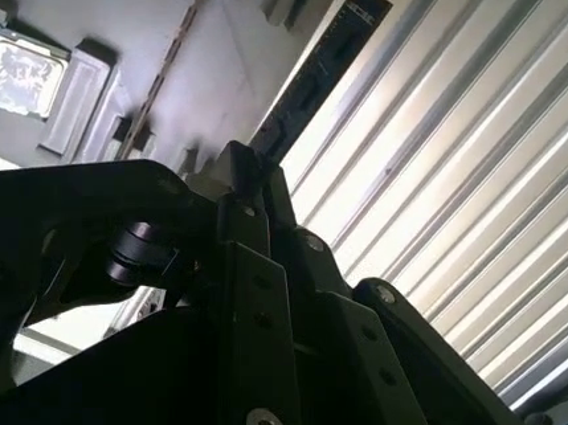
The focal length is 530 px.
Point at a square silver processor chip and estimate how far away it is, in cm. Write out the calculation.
Position in the image: (20, 73)
Edge pixels: (6, 110), (30, 39)
Span in pixels = √((30 − 6)² + (110 − 39)²) = 75 px
Actual span ≈ 3.5 cm
Depth = focal length × actual span ÷ span in pixels = 530 × 3.5 ÷ 75 = 24.7 cm
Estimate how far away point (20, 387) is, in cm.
6.4
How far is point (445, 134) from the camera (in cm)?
25.7
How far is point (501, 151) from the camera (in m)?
0.261
